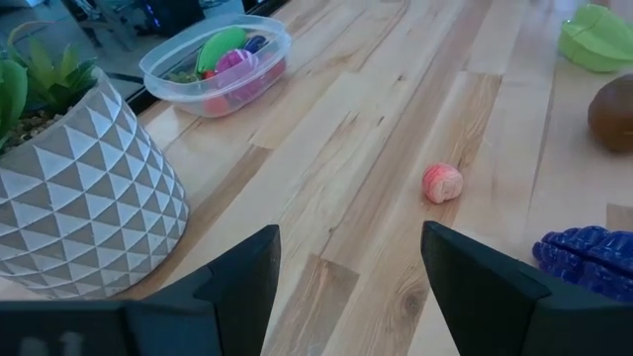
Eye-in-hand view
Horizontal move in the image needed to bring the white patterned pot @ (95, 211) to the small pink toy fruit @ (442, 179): right.
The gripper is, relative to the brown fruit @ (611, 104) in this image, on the left.
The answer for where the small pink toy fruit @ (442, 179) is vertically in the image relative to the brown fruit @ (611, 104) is down.
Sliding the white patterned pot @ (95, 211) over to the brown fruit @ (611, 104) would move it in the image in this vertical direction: up.
